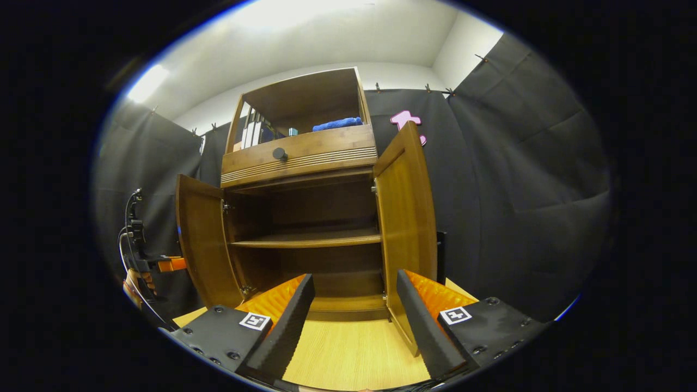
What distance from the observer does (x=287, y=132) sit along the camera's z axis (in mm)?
963

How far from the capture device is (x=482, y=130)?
778 millimetres

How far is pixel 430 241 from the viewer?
0.684 feet

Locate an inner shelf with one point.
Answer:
(311, 239)

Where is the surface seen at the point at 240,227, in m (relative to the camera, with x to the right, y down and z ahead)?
(-0.454, 0.129, 0.612)

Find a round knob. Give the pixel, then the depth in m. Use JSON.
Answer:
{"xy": [280, 153], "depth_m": 0.485}

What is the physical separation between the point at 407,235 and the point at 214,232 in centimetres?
60.0

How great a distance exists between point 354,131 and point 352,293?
2.444ft

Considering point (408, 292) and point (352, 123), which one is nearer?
point (408, 292)

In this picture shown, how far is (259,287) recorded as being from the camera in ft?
2.053

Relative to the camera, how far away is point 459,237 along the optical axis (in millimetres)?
896

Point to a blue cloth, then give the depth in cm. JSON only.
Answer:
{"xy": [337, 124], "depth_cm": 56.2}

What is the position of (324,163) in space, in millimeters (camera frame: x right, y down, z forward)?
(-77, -127, 509)

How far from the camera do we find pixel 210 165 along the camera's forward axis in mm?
992

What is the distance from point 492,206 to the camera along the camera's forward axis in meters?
0.771

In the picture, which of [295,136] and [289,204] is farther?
[289,204]

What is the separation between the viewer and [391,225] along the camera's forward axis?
40.6 centimetres

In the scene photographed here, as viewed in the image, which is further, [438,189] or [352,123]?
[438,189]

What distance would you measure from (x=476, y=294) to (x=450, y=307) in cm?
124.3

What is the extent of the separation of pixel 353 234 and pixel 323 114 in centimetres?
85.6
